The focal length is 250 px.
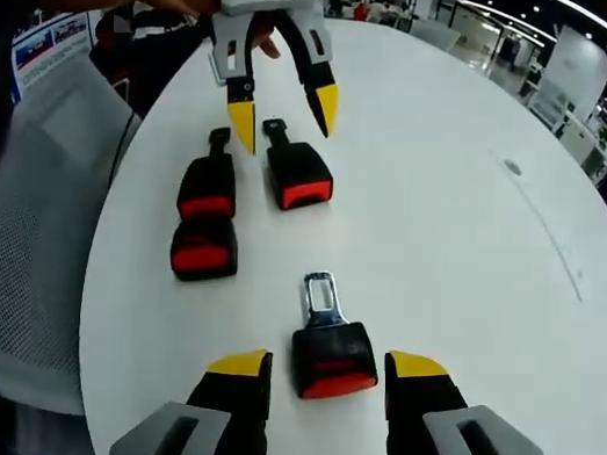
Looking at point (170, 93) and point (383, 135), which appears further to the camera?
point (170, 93)

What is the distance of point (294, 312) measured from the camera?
0.178 meters

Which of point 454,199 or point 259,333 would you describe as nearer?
point 259,333

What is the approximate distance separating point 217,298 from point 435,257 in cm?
19.6

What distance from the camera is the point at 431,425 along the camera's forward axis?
4.5 cm

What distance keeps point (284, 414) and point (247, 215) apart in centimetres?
17.3

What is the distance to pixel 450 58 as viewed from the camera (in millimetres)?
759

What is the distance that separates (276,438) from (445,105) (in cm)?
58.4

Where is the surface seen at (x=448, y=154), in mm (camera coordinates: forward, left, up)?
(301, -208, 107)

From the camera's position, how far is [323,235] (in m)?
0.217

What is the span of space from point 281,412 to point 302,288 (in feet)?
0.321

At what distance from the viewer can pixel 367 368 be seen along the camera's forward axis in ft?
0.418

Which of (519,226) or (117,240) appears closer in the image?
(117,240)

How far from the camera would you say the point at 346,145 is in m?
0.293

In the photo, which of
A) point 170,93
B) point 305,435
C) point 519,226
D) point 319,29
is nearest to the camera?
point 305,435

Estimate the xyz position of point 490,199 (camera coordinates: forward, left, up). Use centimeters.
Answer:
(25.7, -24.6, 4.0)

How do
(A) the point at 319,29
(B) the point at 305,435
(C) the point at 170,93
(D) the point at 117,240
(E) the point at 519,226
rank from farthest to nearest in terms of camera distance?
(C) the point at 170,93 > (E) the point at 519,226 > (D) the point at 117,240 > (A) the point at 319,29 > (B) the point at 305,435

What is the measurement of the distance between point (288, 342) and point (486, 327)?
179 mm

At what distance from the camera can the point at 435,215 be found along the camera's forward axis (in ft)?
0.773

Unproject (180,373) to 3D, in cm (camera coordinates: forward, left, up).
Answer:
(14.6, 9.5, -10.9)

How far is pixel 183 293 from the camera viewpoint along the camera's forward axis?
183 mm

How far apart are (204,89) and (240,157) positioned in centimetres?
25.2

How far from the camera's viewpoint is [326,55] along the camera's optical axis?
6.86 inches
